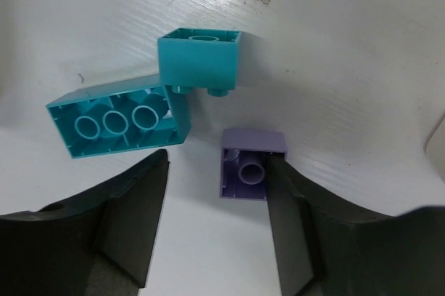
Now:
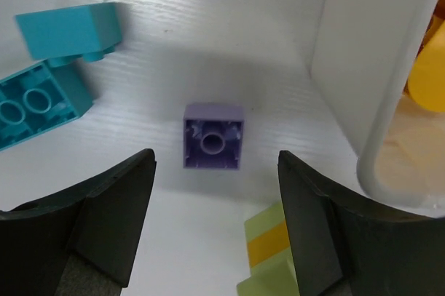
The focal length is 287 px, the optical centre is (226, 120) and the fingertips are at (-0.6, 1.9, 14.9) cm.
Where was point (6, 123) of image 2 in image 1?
[107, 131]
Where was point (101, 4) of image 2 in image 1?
[236, 38]
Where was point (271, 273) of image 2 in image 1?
out of view
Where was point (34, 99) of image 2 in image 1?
[142, 115]
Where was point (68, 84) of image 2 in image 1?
[179, 109]
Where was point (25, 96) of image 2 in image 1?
[134, 110]
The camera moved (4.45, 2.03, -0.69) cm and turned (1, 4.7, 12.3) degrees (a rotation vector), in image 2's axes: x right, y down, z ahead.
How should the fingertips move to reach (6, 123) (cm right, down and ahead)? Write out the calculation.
Match in image 1: (107, 131)
Lens distortion: small
Corrected for the turn = (107, 131) rotated by (-1, -4.7, -12.3) degrees = (84, 165)
Disparity in x = 84 − 6 = 78 px
Pixels from centre = 84 − 226 = -142 px
Depth = (focal length × move right − pixels from centre × move ahead) ÷ disparity = (287 × 4.45 − (-142) × (-0.69)) ÷ 78 = (1277.15 − 97.98) ÷ 78 = 1179.17 ÷ 78 = 15.1 cm
Right of the camera ≈ -11.8 cm
Down from the camera ≈ 0.2 cm
From the fingertips = (right, down, depth) − fingertips = (-11.8, 0.2, 15.1) − (-0.6, 1.9, 14.9) = (-11.2, -1.7, 0.2) cm
Would closing now pinch that exact spot? no
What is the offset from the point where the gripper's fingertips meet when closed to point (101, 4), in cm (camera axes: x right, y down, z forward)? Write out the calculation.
Match in image 1: (236, 38)
Lens distortion: small
Corrected for the turn = (236, 38) rotated by (-1, -4.7, -12.3) degrees = (195, 45)
Disparity in x = 195 − 101 = 94 px
Pixels from centre = 195 − 226 = -31 px
Depth = (focal length × move right − pixels from centre × move ahead) ÷ disparity = (287 × 4.45 − (-31) × (-0.69)) ÷ 94 = (1277.15 − 21.39) ÷ 94 = 1255.76 ÷ 94 = 13.4 cm
Right of the camera = (x − centre x) × depth ÷ focal length = (101 − 226) × 13.4 ÷ 287 = -5.8 cm
Down from the camera = (y − centre y) × depth ÷ focal length = (4 − 120) × 13.4 ÷ 287 = -5.4 cm
From the fingertips = (right, down, depth) − fingertips = (-5.8, -5.4, 13.4) − (-0.6, 1.9, 14.9) = (-5.2, -7.3, -1.5) cm
Would closing now pinch that exact spot? no
